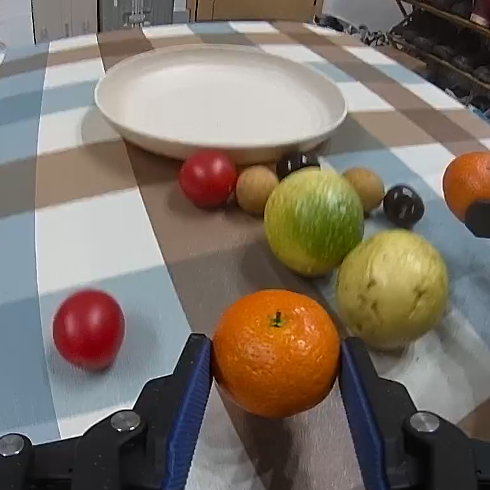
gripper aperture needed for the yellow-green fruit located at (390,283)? ~5.8cm
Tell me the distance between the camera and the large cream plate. ~37.0cm
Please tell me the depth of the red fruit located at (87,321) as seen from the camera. ~16.2cm
